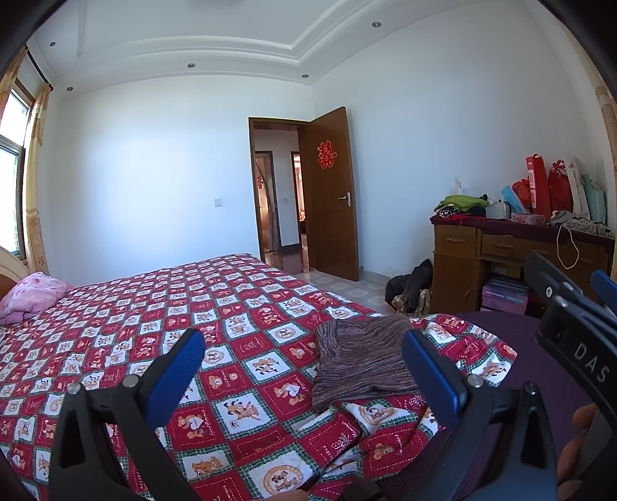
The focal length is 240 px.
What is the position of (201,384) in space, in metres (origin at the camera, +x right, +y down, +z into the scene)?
(-0.199, 0.242, 0.396)

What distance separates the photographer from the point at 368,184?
2.349 m

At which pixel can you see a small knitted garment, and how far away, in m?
(363, 358), 0.401 m

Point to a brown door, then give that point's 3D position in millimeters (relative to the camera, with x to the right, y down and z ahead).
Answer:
(334, 192), at (382, -828, 2688)

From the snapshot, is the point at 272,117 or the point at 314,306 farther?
the point at 272,117

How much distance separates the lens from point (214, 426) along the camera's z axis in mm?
296

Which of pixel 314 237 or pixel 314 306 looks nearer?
pixel 314 306

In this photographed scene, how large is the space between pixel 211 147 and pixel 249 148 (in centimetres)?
46.6

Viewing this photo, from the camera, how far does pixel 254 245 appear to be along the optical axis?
2.768 meters

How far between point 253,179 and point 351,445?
2779 millimetres

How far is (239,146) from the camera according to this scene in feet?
8.114

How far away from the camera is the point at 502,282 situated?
1024mm

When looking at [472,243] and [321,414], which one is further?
[472,243]

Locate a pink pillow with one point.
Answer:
(31, 296)

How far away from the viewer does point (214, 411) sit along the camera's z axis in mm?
327

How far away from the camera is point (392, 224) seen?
7.167 ft

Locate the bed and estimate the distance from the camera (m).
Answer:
(162, 308), 0.764 m

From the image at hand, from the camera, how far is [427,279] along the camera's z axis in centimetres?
167.1

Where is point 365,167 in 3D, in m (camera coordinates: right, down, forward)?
(0.683, -1.023, 2.328)

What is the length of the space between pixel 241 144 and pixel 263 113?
532 millimetres

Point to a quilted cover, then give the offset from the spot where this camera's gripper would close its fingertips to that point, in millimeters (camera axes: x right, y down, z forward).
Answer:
(247, 370), offset (-113, 188, 317)

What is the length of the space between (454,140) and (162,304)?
215.6 cm
